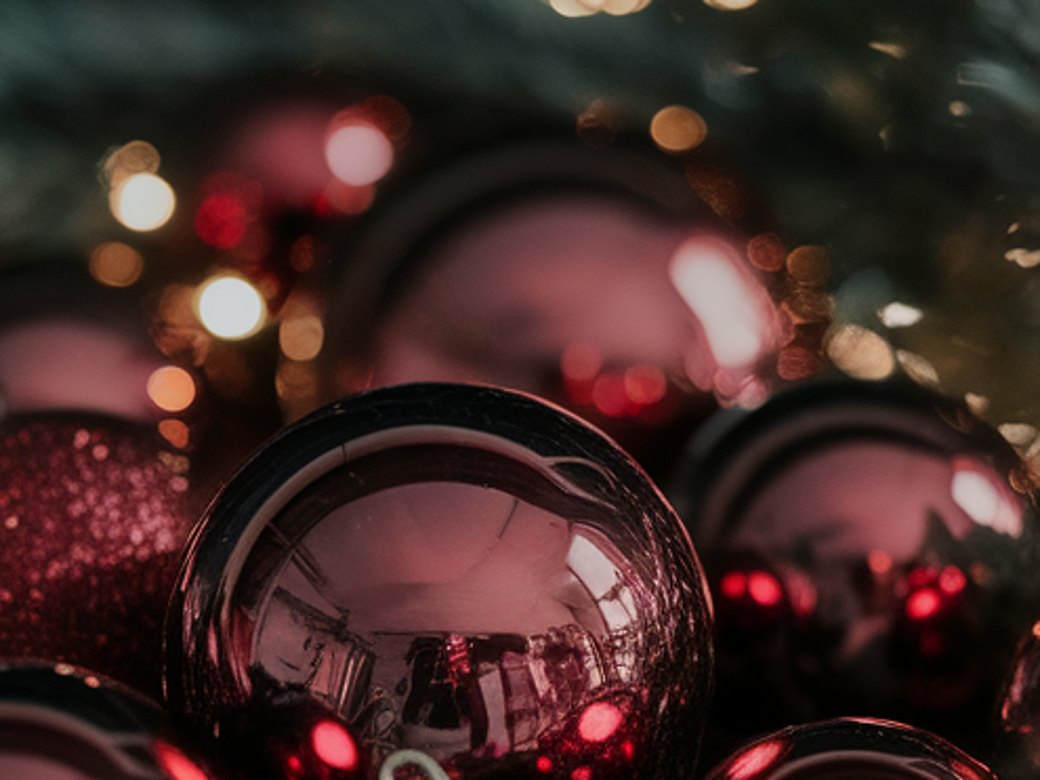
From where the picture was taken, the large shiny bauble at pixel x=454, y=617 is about 0.45 metres away.
